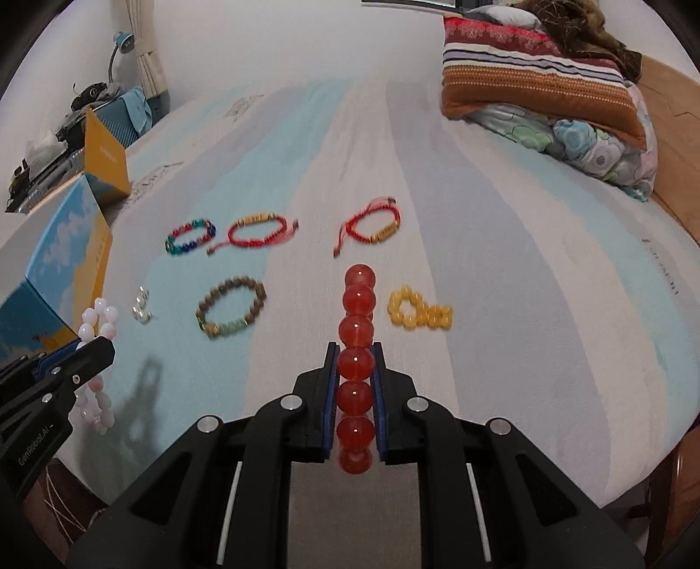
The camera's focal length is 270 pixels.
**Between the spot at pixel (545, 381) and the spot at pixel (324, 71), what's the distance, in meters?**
1.232 m

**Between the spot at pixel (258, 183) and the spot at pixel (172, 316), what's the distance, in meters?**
0.241 m

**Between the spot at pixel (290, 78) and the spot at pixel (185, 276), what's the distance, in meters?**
1.097 m

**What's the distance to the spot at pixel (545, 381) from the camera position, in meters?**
0.166 m

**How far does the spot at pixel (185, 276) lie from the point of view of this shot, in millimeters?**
234 mm

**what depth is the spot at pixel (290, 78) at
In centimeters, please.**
88.1 cm

